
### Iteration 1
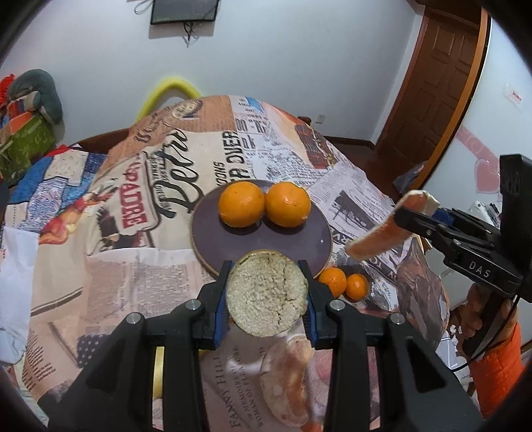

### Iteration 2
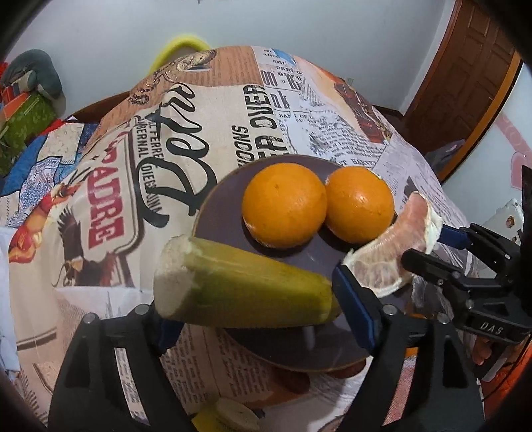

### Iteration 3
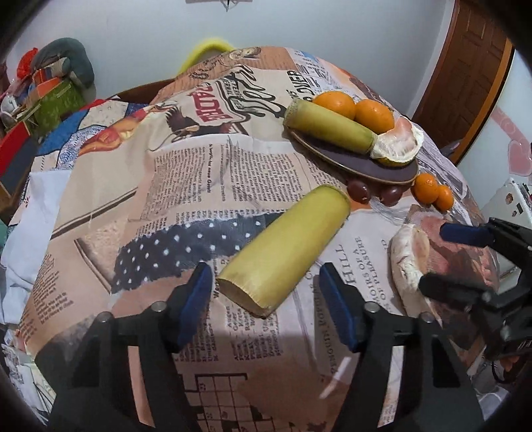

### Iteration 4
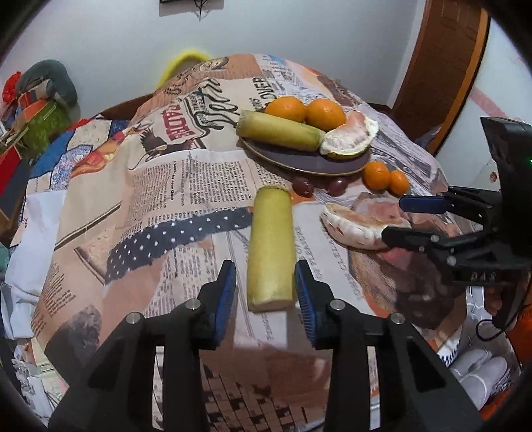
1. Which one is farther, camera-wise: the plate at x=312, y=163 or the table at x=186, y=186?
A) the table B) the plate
B)
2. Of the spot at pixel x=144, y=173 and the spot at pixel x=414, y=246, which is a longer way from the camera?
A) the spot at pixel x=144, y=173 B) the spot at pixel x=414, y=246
A)
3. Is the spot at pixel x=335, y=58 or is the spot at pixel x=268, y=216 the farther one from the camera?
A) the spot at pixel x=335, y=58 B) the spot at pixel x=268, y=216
A)
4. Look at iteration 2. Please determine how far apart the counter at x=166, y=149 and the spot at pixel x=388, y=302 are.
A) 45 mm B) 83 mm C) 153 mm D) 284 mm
D)
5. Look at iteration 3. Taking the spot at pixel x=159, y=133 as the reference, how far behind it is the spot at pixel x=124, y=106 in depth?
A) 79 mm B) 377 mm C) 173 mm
B)
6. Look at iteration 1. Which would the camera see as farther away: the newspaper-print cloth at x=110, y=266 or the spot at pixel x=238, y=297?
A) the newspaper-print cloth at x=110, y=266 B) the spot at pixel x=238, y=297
A)
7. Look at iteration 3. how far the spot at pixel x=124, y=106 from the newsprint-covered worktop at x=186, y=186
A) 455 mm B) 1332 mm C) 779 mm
C)
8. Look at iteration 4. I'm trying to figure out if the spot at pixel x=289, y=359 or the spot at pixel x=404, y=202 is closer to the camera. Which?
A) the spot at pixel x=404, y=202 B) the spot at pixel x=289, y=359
B)
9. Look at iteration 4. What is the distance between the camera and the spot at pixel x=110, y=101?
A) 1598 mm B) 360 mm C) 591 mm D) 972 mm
D)
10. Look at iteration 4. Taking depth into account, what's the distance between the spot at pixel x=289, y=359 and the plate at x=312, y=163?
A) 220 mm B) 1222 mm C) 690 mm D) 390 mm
A)
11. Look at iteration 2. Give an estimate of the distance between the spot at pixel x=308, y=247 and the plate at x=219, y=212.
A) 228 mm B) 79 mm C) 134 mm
B)
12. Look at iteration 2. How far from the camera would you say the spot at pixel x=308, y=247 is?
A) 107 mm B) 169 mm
B)
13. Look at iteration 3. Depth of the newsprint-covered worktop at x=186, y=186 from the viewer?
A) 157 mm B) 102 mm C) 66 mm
A)
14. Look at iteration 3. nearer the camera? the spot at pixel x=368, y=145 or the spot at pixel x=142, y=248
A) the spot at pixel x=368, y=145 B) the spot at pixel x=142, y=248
B)
